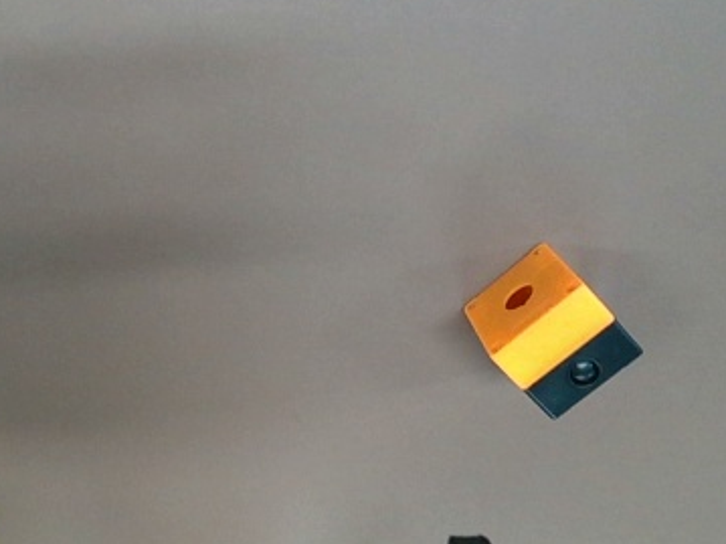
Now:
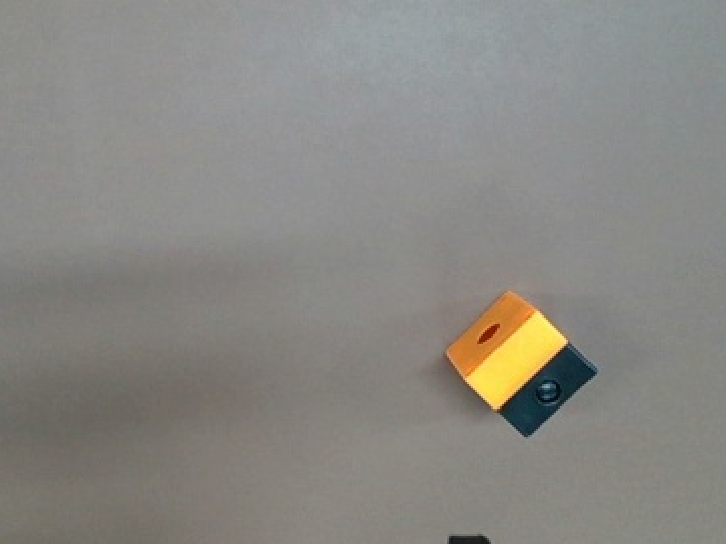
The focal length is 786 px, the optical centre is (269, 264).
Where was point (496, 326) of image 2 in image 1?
[528, 290]
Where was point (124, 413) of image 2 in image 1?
[94, 365]
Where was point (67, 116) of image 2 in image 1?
[18, 15]
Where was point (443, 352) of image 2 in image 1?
[462, 309]
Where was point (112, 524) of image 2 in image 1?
[82, 478]
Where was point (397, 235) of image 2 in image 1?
[419, 175]
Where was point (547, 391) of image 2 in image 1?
[582, 371]
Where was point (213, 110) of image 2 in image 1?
[202, 14]
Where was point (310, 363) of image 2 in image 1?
[308, 316]
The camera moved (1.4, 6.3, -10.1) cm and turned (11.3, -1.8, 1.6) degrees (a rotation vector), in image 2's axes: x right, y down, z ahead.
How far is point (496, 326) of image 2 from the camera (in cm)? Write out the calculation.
Same point in image 1: (528, 290)
Lens distortion: small
Without the rotation = (528, 290) rotated by (-11.3, 1.8, -1.6) degrees = (566, 441)
Shift in y = 441 - 326 = 115 px
Pixels from centre = 441 - 264 = 177 px
Depth = (focal length * move down - pixels from centre * move ahead) / shift = (786 * 6.3 - 177 * (-10.1)) / 115 = (4951.8 - (-1787.7)) / 115 = 6739.5 / 115 = 58.6 cm
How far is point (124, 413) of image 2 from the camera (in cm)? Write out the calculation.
Same point in image 1: (94, 365)
Lens distortion: small
Without the rotation = (94, 365) rotated by (-11.3, 1.8, -1.6) degrees = (117, 532)
Shift in y = 532 - 413 = 119 px
Pixels from centre = 532 - 264 = 268 px
Depth = (focal length * move down - pixels from centre * move ahead) / shift = (786 * 6.3 - 268 * (-10.1)) / 119 = (4951.8 - (-2706.8)) / 119 = 7658.6 / 119 = 64.4 cm
